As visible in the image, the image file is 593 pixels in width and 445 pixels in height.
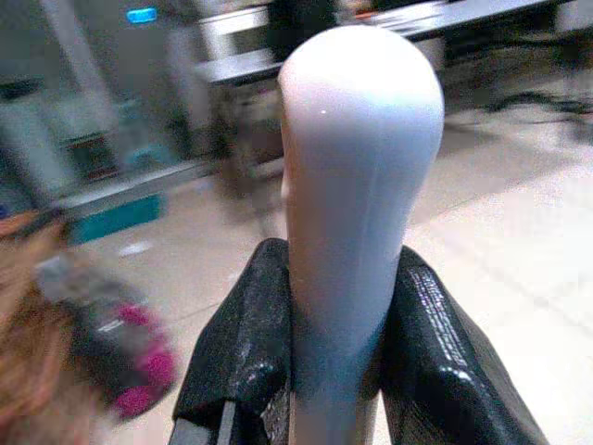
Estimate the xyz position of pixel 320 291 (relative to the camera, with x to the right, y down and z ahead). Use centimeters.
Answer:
(0.3, 1.2, 6.4)

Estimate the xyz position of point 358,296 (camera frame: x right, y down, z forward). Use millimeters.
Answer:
(10, 12, 64)

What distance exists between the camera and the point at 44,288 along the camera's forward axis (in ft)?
2.840

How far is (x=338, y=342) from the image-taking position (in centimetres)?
6.7

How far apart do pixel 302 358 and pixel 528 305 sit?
112.7 centimetres

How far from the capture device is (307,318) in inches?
2.64

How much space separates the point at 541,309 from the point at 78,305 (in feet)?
3.807

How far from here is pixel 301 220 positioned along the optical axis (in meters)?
0.062

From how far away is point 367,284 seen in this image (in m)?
0.063

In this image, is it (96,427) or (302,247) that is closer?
(302,247)

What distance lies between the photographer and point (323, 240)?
6.2cm

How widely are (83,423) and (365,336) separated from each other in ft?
3.592

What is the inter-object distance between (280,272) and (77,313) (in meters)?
0.987

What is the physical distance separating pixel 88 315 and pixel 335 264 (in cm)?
99.1

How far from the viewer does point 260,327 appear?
60mm

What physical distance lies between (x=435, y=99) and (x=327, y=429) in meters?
0.070

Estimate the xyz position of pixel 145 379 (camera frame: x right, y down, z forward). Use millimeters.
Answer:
(-377, 385, 920)

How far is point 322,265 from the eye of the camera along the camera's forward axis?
6.3cm

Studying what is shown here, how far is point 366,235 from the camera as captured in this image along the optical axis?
61 millimetres

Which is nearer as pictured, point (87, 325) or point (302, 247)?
point (302, 247)
